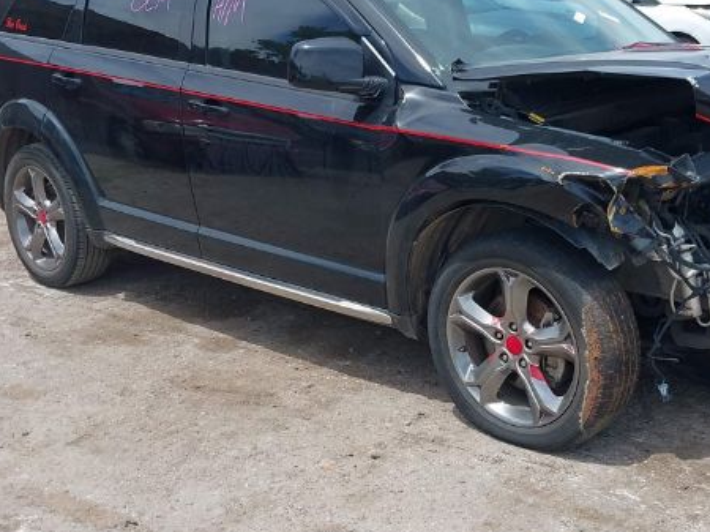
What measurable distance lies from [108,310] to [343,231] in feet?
6.54

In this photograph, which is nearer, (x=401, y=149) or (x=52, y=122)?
(x=401, y=149)

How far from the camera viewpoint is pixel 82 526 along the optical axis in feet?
12.6

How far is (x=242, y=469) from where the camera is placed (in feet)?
13.7

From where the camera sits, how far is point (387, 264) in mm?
4444

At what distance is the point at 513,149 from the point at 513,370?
33.9 inches

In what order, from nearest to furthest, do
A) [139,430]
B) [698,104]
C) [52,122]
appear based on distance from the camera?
[698,104], [139,430], [52,122]

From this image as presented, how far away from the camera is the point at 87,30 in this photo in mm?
5802

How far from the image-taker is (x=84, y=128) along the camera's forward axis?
19.1ft

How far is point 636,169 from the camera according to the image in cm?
364

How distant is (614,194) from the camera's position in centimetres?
362

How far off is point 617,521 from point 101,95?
3.43 metres

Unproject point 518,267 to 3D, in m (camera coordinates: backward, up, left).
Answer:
(-3.96, -0.01, -0.60)

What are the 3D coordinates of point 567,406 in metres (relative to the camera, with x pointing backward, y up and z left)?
(-3.99, -0.52, -0.79)

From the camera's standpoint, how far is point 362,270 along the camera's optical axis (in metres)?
4.59

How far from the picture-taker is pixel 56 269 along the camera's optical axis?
20.9 feet

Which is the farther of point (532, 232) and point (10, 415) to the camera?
point (10, 415)

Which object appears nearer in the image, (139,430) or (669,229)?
(669,229)

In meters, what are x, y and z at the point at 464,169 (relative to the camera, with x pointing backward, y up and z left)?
(-4.01, 0.36, -0.41)

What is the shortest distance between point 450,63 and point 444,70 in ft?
0.19

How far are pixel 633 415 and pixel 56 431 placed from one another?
94.2 inches

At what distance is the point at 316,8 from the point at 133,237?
5.78 ft

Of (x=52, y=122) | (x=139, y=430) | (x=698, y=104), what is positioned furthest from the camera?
(x=52, y=122)
